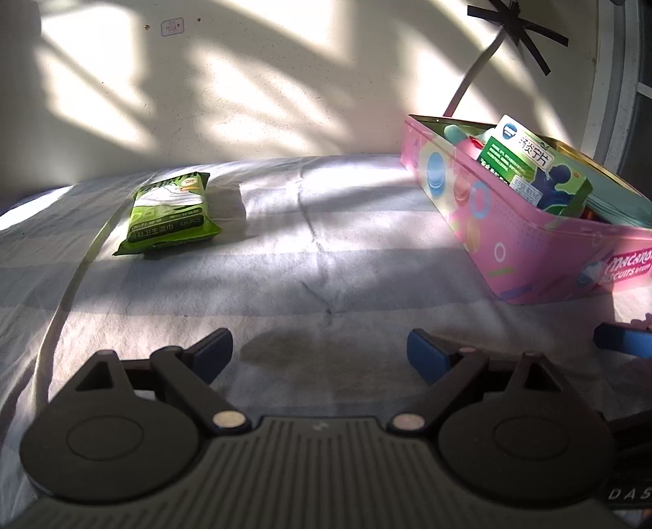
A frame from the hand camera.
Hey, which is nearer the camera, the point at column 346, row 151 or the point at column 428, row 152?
the point at column 428, row 152
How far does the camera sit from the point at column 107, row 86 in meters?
about 0.316 m
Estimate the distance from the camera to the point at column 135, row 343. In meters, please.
about 0.159 m
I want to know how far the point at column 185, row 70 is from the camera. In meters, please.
about 0.329 m
